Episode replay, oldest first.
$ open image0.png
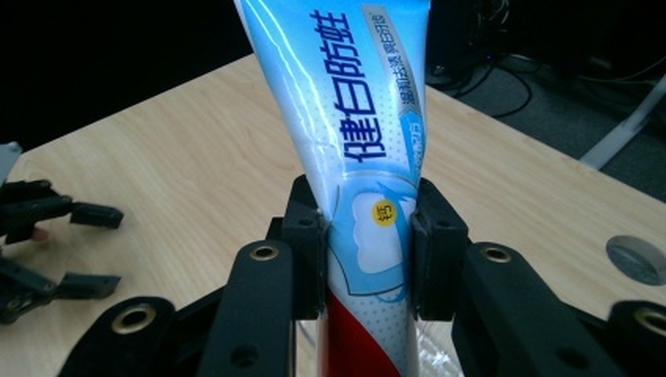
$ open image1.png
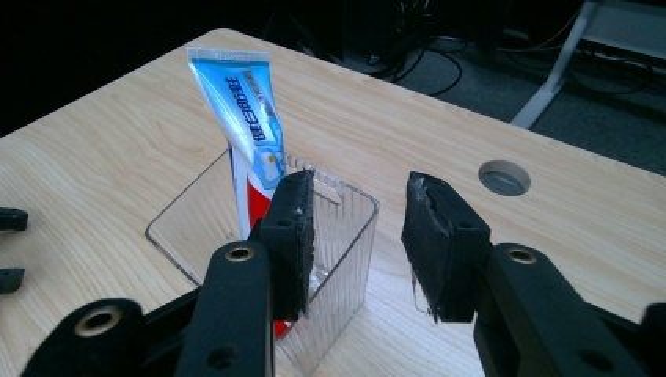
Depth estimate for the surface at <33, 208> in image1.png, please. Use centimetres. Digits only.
36.0

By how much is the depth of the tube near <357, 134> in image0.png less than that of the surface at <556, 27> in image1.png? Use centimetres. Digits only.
143.8

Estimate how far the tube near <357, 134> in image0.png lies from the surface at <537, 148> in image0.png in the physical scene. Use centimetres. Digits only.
38.0

